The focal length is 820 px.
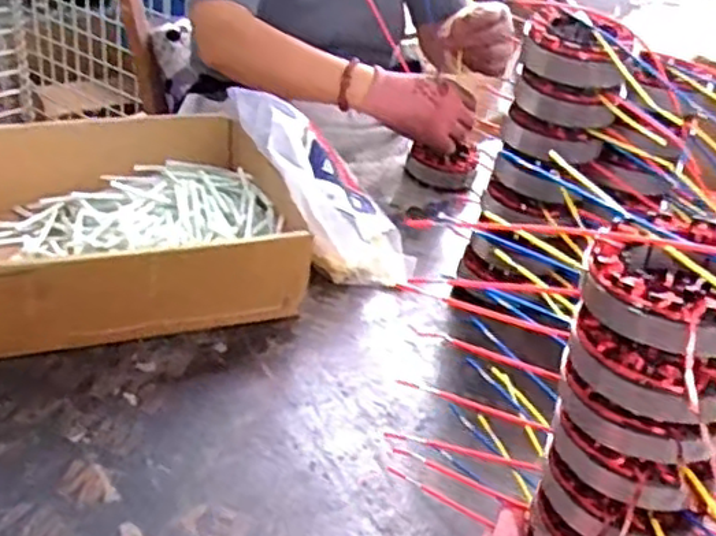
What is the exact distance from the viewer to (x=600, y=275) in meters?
0.385

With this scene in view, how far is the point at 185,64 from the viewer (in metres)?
1.340

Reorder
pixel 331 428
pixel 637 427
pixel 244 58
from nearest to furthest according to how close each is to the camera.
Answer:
1. pixel 637 427
2. pixel 331 428
3. pixel 244 58

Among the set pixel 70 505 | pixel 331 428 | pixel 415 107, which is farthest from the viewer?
pixel 415 107

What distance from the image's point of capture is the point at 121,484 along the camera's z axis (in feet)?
1.841

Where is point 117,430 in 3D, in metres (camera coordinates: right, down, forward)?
(-0.182, 0.123, 0.606)

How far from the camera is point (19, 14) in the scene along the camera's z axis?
1890mm

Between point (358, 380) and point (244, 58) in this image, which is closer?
point (358, 380)

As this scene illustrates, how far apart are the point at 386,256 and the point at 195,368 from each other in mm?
237

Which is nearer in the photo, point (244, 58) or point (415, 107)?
point (415, 107)

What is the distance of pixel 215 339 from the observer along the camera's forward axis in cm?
70.6

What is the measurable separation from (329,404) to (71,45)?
142.6 centimetres

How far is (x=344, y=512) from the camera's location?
0.569 m

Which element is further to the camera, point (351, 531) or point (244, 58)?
point (244, 58)

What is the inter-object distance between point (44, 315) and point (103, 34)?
4.268ft

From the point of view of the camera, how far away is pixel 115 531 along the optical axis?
52.4 cm

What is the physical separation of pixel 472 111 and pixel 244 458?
0.522 m

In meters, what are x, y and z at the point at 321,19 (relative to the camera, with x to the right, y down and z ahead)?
(-0.053, -0.352, 1.158)

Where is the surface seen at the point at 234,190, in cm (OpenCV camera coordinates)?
(-12.7, -7.9, 83.2)

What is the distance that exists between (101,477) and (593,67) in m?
0.498

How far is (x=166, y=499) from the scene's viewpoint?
0.550 metres

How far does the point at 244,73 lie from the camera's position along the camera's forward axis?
111.9cm

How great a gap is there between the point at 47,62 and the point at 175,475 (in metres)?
1.607
